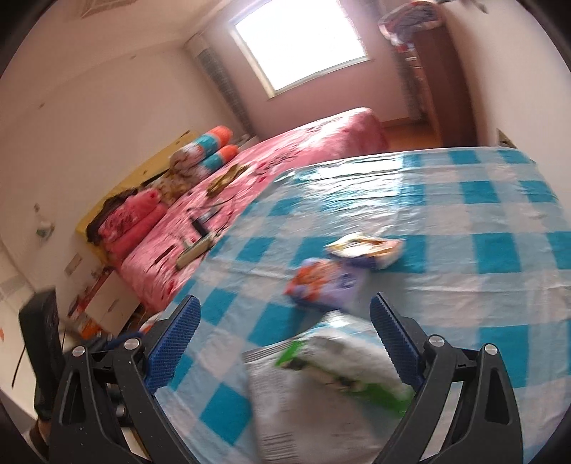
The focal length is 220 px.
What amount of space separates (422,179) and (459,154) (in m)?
0.119

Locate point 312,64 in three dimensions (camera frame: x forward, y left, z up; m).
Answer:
(2.135, -0.321, 2.166)

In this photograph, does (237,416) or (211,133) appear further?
(211,133)

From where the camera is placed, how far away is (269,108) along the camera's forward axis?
2.718m

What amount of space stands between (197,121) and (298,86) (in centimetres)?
145.8

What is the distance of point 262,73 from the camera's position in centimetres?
243.3

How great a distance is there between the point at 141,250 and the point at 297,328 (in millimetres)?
1498

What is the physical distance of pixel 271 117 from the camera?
110.44 inches

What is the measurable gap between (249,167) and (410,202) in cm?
121.2

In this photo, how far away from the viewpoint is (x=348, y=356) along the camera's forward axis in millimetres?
127

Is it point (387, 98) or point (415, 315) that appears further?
point (387, 98)

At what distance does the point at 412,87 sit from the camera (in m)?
1.661

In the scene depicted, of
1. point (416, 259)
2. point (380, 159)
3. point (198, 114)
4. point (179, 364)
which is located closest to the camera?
point (416, 259)

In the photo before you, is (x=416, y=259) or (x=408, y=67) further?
(x=408, y=67)

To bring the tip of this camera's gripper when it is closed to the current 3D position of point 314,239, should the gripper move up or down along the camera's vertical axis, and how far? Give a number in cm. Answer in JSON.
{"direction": "up", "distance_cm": 3.2}

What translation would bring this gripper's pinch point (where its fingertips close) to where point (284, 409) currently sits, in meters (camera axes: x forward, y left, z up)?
(0.003, 0.003, -0.098)

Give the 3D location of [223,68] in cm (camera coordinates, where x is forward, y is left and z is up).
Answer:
(242.8, 92.6, 245.2)

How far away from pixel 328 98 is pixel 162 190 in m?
2.173

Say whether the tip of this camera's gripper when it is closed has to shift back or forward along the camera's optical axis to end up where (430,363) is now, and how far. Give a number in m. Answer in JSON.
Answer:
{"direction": "back", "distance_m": 0.073}

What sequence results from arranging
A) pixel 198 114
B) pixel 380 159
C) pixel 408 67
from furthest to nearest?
pixel 198 114 > pixel 408 67 > pixel 380 159

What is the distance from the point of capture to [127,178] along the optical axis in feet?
6.168

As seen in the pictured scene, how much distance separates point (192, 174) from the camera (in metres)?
2.009

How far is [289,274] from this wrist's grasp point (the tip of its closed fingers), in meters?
0.150

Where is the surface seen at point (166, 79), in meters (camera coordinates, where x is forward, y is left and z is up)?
(2.149, 1.691, 2.205)

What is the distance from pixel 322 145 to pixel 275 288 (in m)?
0.857

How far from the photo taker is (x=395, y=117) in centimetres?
207.1

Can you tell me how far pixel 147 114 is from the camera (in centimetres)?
203.2
